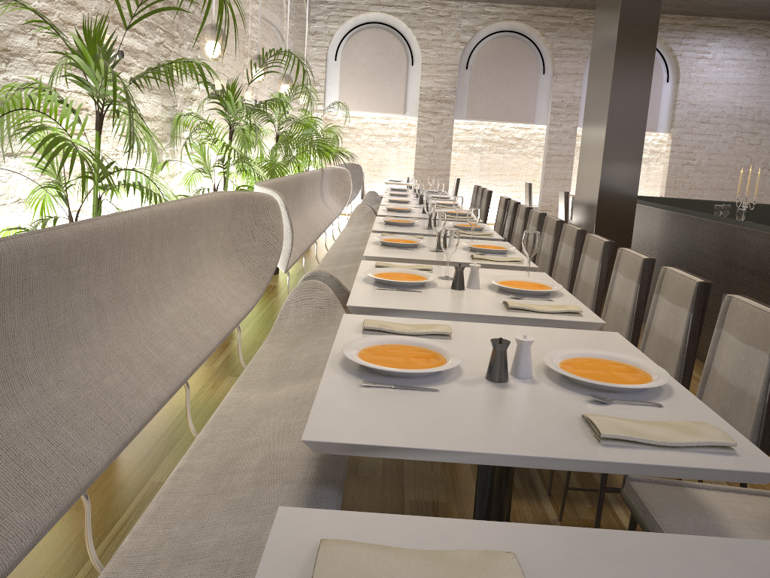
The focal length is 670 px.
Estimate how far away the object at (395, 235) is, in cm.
437.5
